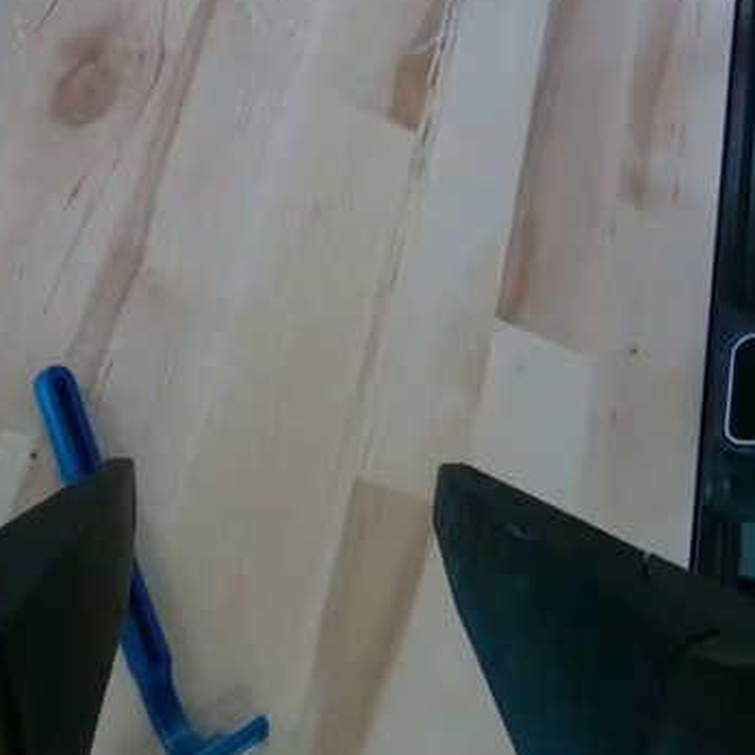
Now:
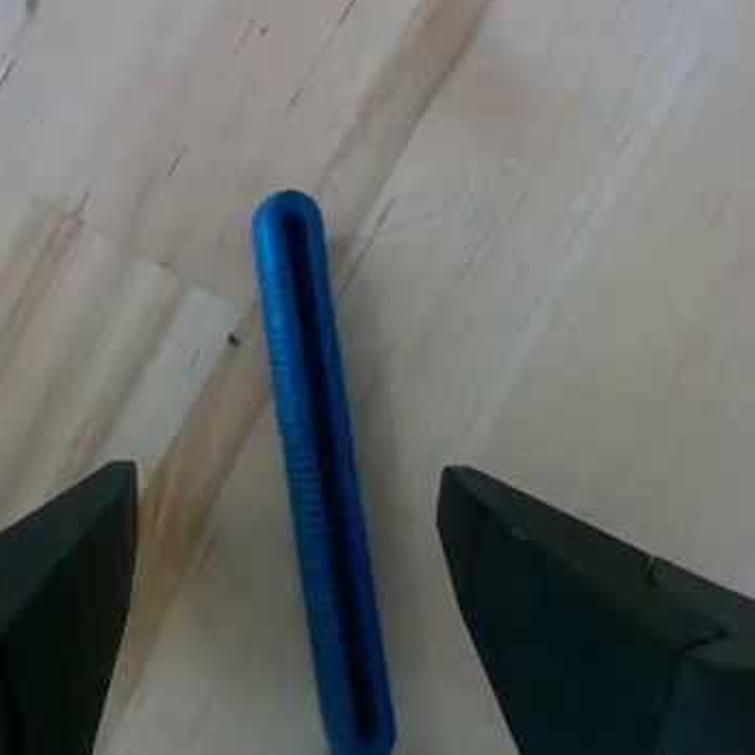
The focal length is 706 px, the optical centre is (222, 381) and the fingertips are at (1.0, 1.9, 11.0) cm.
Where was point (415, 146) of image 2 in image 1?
[118, 328]
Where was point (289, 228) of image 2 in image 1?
[57, 385]
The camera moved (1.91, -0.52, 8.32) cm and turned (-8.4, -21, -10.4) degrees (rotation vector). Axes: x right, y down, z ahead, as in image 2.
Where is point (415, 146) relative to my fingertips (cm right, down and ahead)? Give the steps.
Match in image 1: (118, 328)
Lens distortion: small
Without the rotation = (118, 328) rotated by (8.4, 21, 10.4) degrees = (402, 225)
Disparity in y = 225 - 146 = 79 px
Pixels from centre = 225 - 381 = -156 px
Depth = (focal length * move down - pixels from centre * move ahead) / disparity = (706 * (-0.52) - (-156) * 8.32) / 79 = (-367.12 - (-1297.92)) / 79 = 930.8 / 79 = 11.8 cm
Right of the camera = (x - centre x) * depth / focal length = (415 - 222) * 11.8 / 706 = 3.2 cm
Down from the camera = (y - centre y) * depth / focal length = (146 - 381) * 11.8 / 706 = -3.9 cm
Offset = (right, down, depth) - fingertips = (3.2, -3.9, 11.8) - (1.0, 1.9, 11.0) = (2.2, -5.8, 0.8) cm
Between the fingers? no
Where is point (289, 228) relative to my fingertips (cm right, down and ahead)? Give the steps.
Match in image 1: (57, 385)
Lens distortion: small
Without the rotation = (57, 385) rotated by (8.4, 21, 10.4) degrees = (329, 275)
Disparity in y = 275 - 228 = 47 px
Pixels from centre = 275 - 381 = -106 px
Depth = (focal length * move down - pixels from centre * move ahead) / disparity = (706 * (-0.52) - (-106) * 8.32) / 47 = (-367.12 - (-881.92)) / 47 = 514.8 / 47 = 11.0 cm
Right of the camera = (x - centre x) * depth / focal length = (289 - 222) * 11.0 / 706 = 1.0 cm
Down from the camera = (y - centre y) * depth / focal length = (228 - 381) * 11.0 / 706 = -2.4 cm
Offset = (right, down, depth) - fingertips = (1.0, -2.4, 11.0) - (1.0, 1.9, 11.0) = (0.0, -4.3, 0.0) cm
Between the fingers? no
